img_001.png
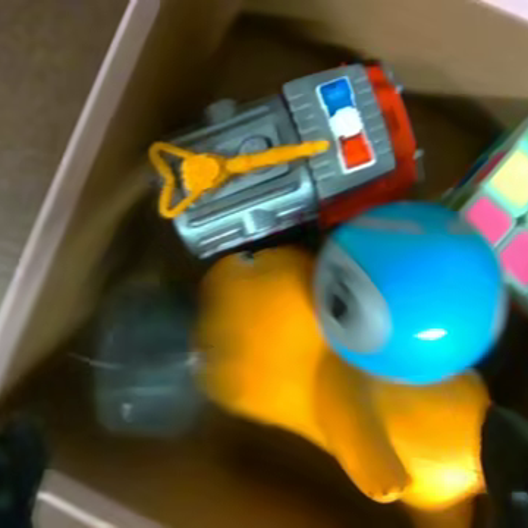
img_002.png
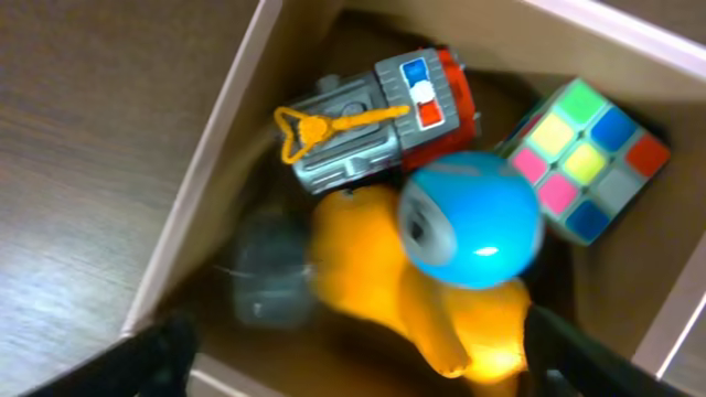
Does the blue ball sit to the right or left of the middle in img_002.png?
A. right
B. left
A
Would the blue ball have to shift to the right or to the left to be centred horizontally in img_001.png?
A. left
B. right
A
